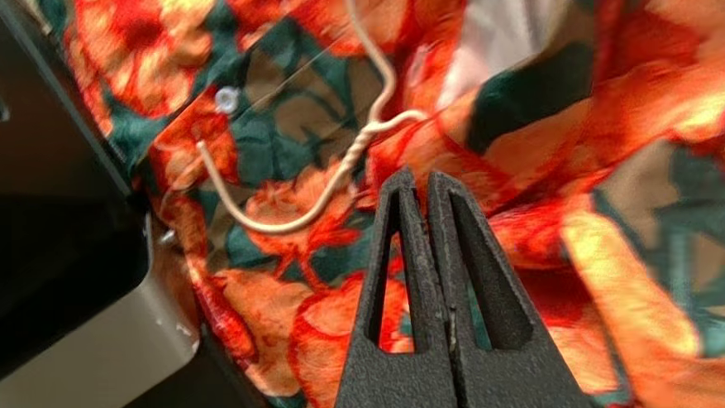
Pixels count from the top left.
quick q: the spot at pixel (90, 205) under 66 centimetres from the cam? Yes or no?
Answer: Yes
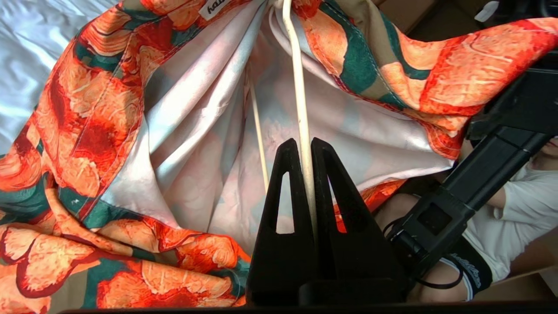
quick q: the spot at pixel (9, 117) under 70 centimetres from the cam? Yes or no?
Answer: Yes
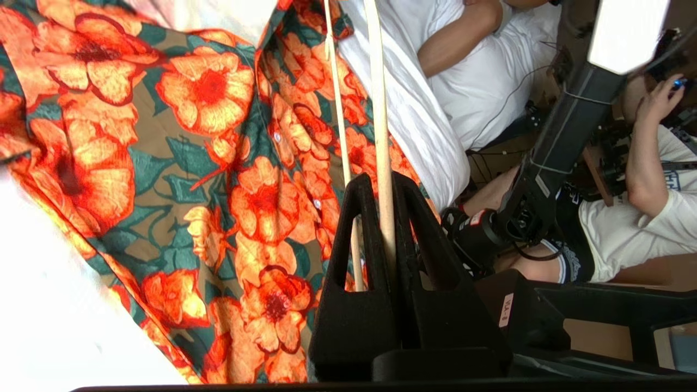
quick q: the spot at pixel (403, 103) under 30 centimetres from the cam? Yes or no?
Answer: No
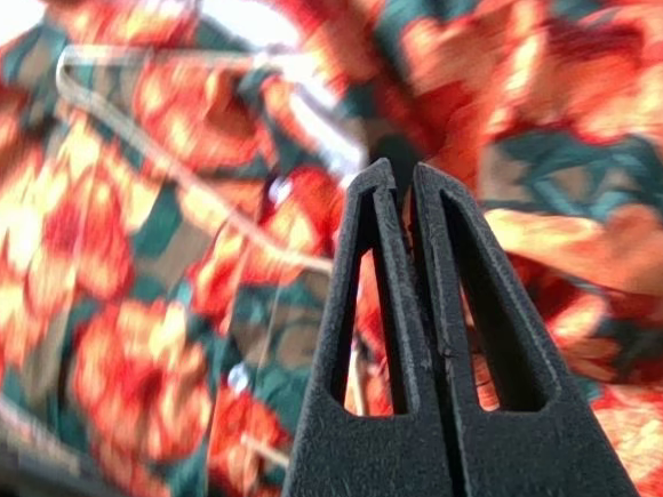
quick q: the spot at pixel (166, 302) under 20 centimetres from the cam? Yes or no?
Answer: No
